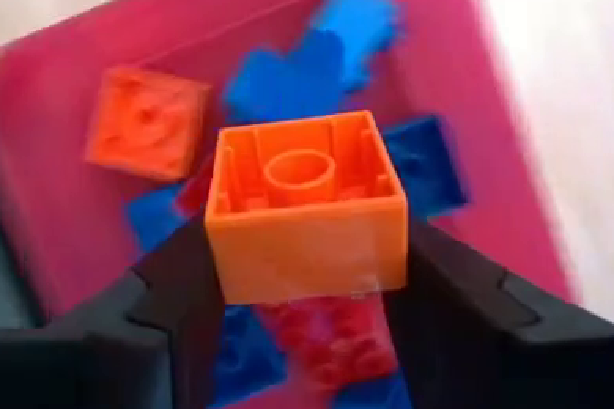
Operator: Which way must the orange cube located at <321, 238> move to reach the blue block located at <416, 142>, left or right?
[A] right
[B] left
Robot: [A]
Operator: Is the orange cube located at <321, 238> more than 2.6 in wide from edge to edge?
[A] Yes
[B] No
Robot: [B]
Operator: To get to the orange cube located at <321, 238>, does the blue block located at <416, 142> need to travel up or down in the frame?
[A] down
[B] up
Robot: [A]
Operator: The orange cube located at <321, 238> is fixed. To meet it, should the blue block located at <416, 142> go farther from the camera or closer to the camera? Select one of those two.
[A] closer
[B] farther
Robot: [A]
